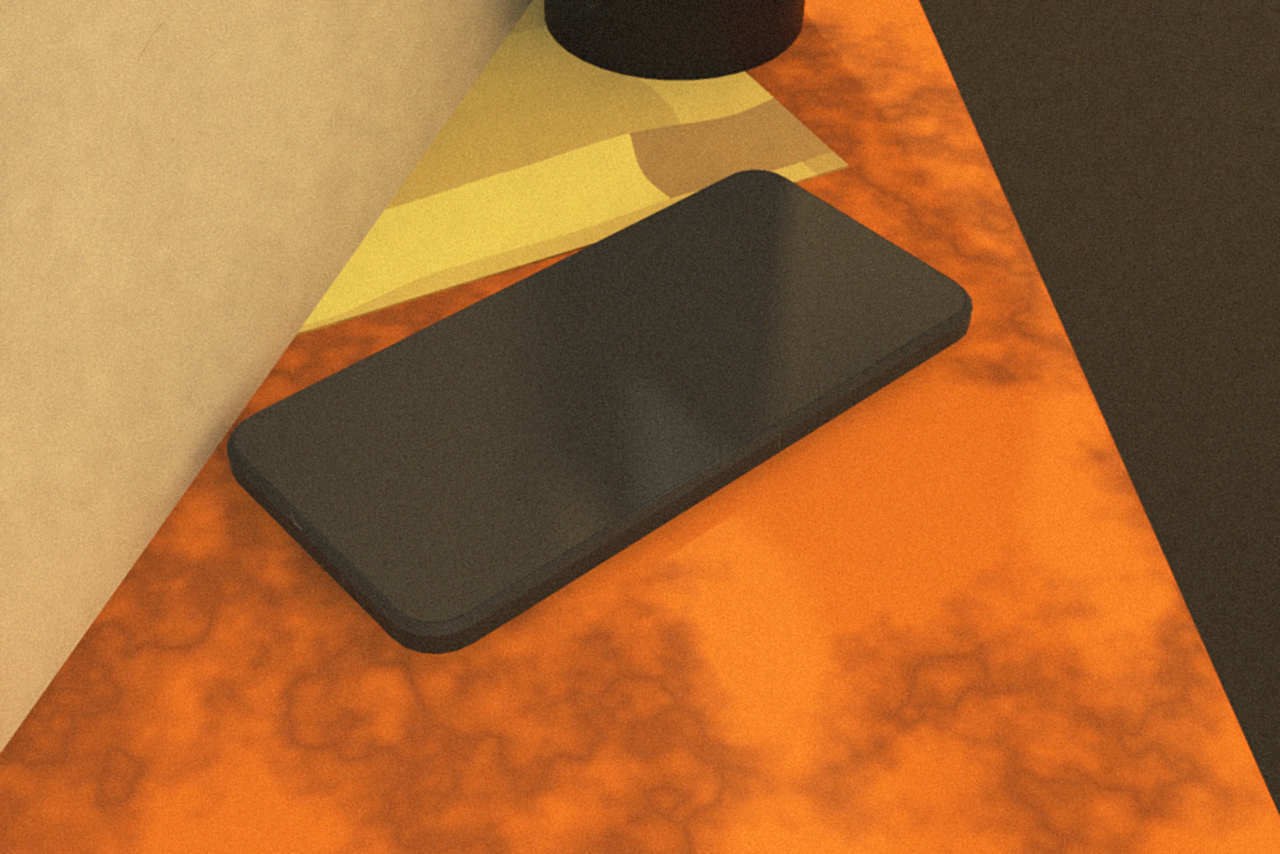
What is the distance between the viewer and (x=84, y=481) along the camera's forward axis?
30.9cm

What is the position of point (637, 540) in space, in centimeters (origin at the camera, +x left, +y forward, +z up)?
(0.1, 33.7, -2.3)

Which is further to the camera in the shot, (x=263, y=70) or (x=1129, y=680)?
(x=263, y=70)

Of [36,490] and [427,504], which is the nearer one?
[36,490]

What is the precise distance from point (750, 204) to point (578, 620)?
0.13 metres

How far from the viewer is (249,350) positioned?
1.197 feet

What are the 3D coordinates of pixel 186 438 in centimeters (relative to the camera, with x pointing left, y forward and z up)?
(9.2, 34.5, -0.2)

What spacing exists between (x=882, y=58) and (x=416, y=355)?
18.5 cm

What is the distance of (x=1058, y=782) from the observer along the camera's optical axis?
0.979 feet

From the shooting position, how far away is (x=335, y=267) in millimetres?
401

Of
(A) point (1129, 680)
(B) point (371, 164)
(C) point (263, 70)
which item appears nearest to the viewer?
(A) point (1129, 680)

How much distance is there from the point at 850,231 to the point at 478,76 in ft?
0.41

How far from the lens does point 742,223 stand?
40.6 centimetres

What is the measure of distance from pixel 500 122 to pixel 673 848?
0.23 meters

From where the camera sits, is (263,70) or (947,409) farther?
(947,409)

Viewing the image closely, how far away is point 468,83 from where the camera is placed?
46.4cm

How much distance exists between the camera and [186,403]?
342 millimetres

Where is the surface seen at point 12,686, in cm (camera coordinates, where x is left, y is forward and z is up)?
(11.1, 29.9, -4.6)

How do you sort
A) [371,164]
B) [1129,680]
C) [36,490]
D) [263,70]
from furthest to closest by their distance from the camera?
[371,164], [263,70], [1129,680], [36,490]

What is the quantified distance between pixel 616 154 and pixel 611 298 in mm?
72

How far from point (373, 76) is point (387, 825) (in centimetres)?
18.7

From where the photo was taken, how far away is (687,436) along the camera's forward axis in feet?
1.15

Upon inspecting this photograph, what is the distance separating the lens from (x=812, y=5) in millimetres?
504
